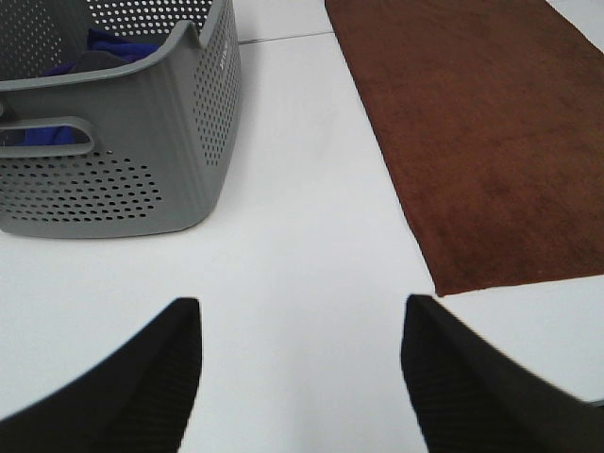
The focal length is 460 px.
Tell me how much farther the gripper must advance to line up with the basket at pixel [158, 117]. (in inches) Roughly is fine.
10 in
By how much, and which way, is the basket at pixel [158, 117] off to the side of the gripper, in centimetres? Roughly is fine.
11 cm left
